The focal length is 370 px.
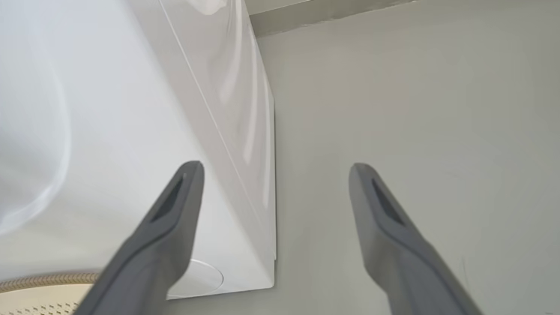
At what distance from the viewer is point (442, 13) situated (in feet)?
2.641

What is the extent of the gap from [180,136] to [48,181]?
0.149 metres

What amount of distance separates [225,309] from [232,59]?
312 mm

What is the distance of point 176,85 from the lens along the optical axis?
265 millimetres

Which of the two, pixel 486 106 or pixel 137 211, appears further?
pixel 486 106

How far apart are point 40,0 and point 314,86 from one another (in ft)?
1.927

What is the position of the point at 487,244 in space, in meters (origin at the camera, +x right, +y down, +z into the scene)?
(0.240, 0.099, 0.450)

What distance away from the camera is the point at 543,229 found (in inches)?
17.46

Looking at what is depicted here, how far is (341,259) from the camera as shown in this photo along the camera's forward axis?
1.599 ft

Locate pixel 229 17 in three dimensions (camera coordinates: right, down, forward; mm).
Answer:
(-66, -181, 460)

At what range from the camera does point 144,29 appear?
0.227m

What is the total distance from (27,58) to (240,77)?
260 mm

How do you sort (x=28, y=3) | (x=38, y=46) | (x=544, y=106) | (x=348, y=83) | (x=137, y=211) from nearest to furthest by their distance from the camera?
(x=28, y=3), (x=38, y=46), (x=137, y=211), (x=544, y=106), (x=348, y=83)

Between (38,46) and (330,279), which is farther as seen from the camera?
(330,279)

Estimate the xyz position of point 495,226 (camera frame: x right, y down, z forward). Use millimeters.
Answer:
(258, 81, 462)

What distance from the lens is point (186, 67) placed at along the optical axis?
28.7 cm

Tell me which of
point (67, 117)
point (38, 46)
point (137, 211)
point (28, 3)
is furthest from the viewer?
point (137, 211)

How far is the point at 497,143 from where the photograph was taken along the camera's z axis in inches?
21.26

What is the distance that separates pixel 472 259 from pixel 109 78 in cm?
42.7

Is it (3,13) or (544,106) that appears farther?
(544,106)

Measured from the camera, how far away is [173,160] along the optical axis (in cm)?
30.3

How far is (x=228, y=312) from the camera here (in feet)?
1.575

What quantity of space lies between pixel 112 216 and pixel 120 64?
177 millimetres
